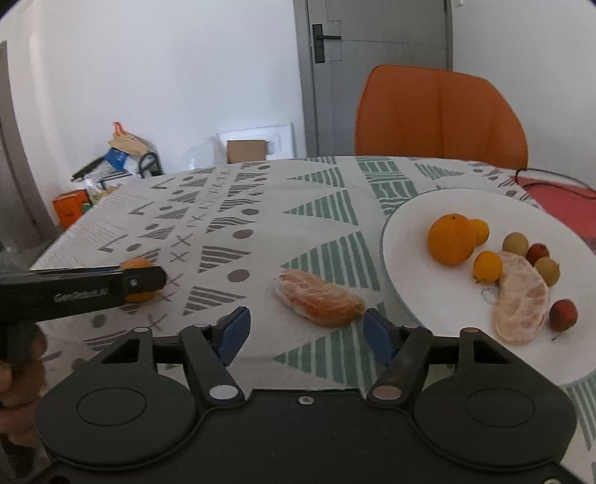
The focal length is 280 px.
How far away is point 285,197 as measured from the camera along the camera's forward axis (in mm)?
318

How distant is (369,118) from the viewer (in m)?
0.55

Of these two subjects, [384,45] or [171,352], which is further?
[384,45]

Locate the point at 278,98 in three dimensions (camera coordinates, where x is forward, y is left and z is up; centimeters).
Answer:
(141.5, 15.7, 83.8)

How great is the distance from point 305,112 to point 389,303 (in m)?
1.50

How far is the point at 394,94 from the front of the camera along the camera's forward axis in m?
0.56

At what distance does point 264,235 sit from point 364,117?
43.4 cm

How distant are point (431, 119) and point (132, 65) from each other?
1.78 metres

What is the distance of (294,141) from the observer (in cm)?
156.6

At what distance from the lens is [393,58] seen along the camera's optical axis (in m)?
1.23

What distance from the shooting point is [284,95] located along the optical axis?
1405mm

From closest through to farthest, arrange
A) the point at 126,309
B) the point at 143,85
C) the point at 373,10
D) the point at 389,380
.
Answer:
the point at 389,380, the point at 126,309, the point at 373,10, the point at 143,85

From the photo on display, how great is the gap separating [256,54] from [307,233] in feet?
4.86

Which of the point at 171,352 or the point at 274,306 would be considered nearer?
the point at 171,352

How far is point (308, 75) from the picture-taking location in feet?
4.34

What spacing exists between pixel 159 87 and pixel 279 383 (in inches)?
72.63

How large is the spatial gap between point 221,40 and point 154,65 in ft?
1.51

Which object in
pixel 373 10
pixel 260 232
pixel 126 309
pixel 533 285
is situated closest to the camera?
pixel 533 285

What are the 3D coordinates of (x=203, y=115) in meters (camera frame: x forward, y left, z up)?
(1.475, 0.626, 0.792)

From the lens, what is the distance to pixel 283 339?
17.0 centimetres

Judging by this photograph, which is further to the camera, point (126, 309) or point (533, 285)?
point (126, 309)

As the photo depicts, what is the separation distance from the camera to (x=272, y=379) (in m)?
0.15

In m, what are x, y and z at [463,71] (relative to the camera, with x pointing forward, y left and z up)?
(1.107, -0.848, 0.944)
